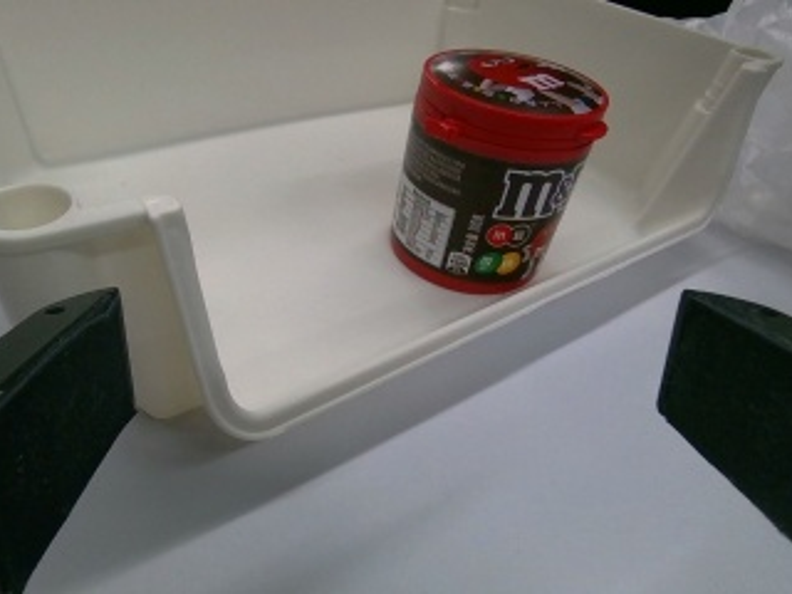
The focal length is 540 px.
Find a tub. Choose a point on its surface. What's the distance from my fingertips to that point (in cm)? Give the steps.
Where the fingertips would meet: pixel (385, 332), depth ≈ 11.4 cm
Tub: pixel (493, 174), depth ≈ 18.1 cm
Ahead = object depth − fingertip depth = 18.1 − 11.4 = 6.7 cm
Right of the fingertips ≈ 4.3 cm
Down from the fingertips ≈ -4.9 cm
Total distance = √(ahead² + right² + down²) = √(6.7² + 4.3² + (-4.9)²) = 9.3 cm
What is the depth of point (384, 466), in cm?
16.1
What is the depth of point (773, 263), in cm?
25.0
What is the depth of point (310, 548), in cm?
14.2
